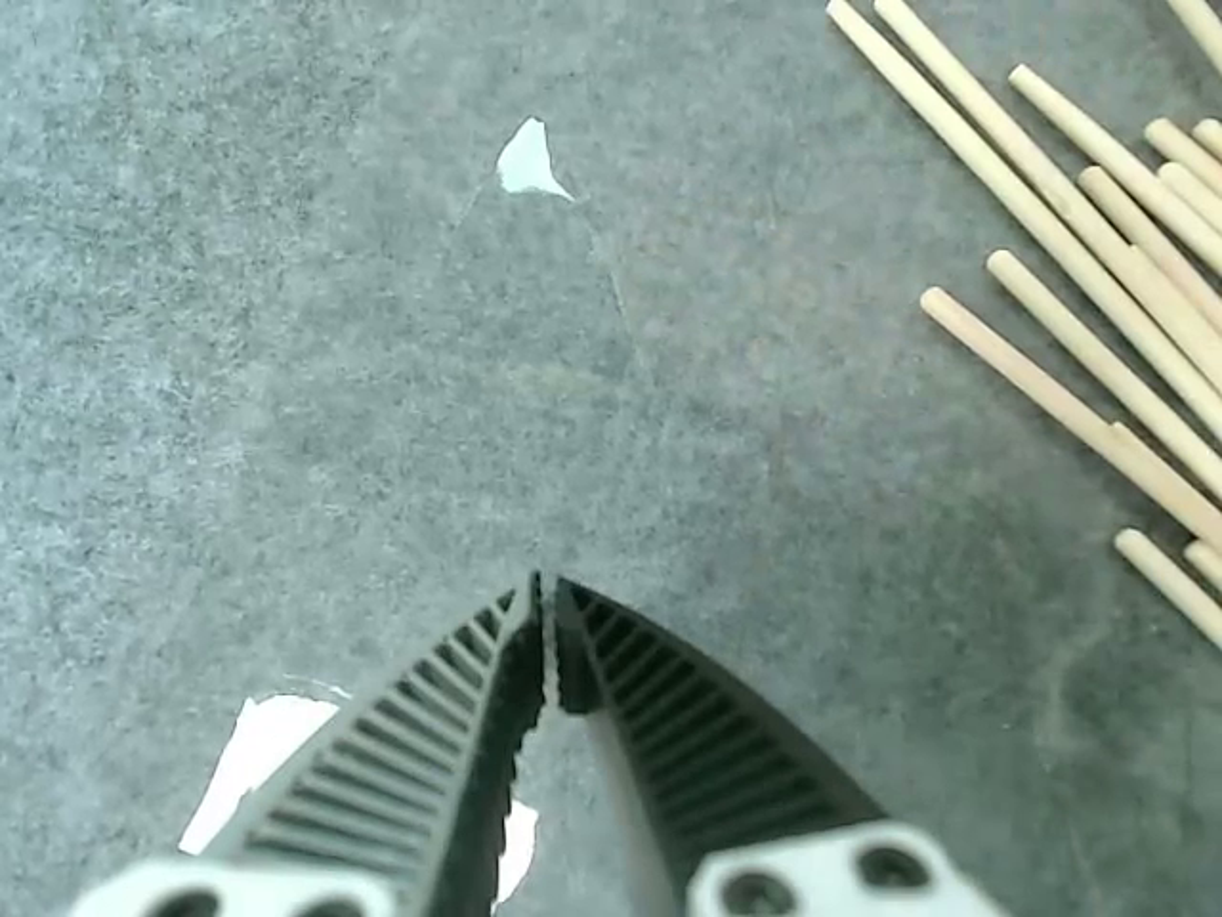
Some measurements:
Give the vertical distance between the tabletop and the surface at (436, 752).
10 centimeters
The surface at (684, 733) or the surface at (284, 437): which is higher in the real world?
the surface at (684, 733)
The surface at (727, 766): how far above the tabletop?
10 centimeters
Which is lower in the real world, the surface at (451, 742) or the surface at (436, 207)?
the surface at (436, 207)
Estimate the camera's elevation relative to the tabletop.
19 centimeters
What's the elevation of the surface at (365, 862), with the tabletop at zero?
11 centimeters
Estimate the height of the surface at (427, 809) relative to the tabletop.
10 centimeters
